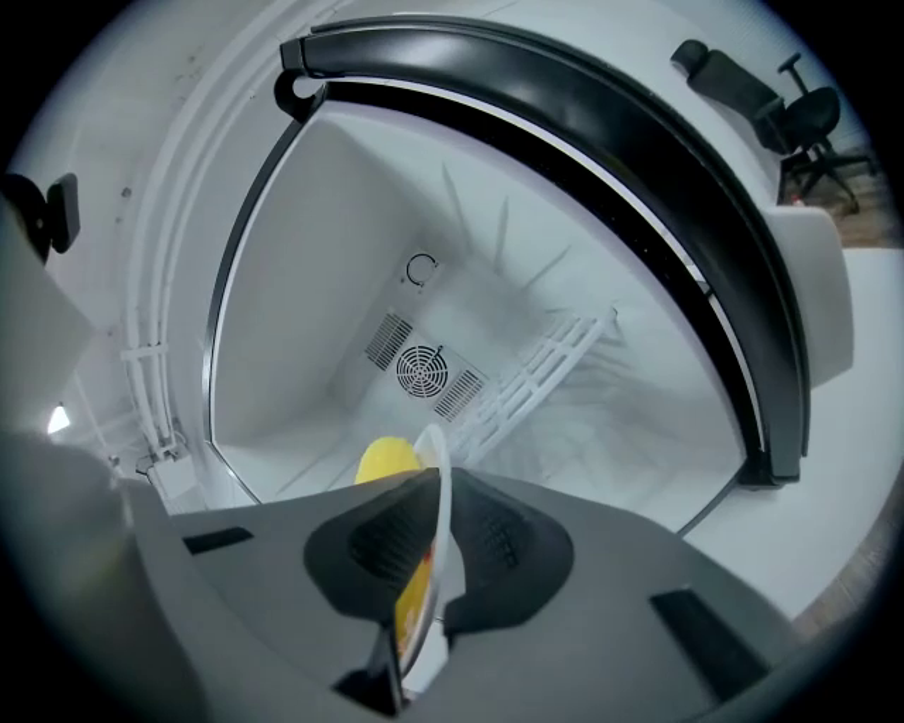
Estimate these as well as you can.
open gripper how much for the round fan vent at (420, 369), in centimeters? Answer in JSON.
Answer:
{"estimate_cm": 8.4}
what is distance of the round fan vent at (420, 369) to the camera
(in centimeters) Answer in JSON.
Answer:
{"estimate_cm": 32.4}
